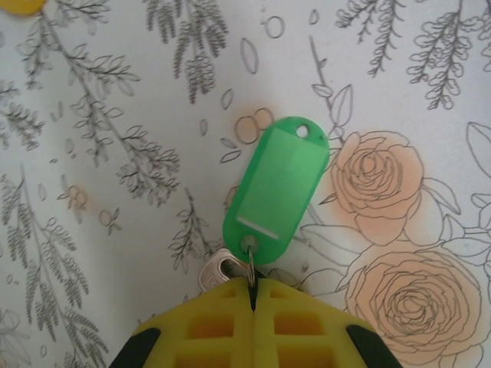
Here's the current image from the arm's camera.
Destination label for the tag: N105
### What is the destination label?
The destination label is N105.

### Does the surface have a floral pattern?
Yes, flowers and leaves

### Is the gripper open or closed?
Closed, or nearly so

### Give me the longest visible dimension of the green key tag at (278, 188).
49 mm.

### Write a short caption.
A yellow gripper reaches a green plastic tag on a floral-patterned surface.

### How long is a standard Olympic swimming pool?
50 meters

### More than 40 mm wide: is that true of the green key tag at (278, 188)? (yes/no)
No.

